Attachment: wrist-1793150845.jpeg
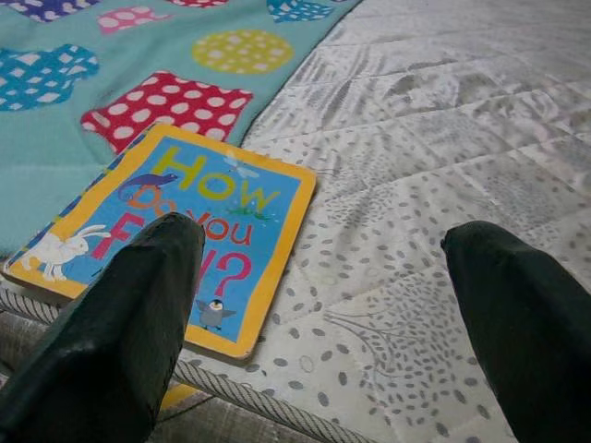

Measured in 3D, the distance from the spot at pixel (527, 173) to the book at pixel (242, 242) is 0.305 m.
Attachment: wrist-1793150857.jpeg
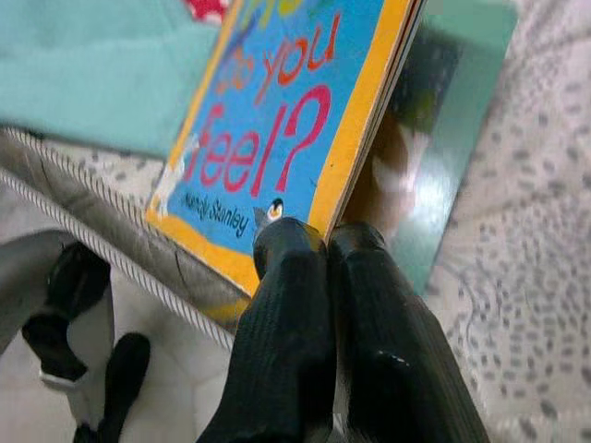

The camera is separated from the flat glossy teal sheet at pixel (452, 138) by 0.219 m.
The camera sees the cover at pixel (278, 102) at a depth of 0.145 m.
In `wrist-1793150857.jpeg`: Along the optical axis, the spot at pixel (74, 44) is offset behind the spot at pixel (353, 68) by 0.168 m.
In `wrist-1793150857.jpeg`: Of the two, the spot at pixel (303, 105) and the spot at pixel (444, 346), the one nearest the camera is the spot at pixel (444, 346).
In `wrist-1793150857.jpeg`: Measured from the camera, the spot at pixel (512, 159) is 0.209 m away.
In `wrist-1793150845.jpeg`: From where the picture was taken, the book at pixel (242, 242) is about 0.287 m away.
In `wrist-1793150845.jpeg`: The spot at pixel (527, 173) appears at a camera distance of 0.387 m.
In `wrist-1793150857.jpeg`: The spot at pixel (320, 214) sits 0.109 m from the camera.
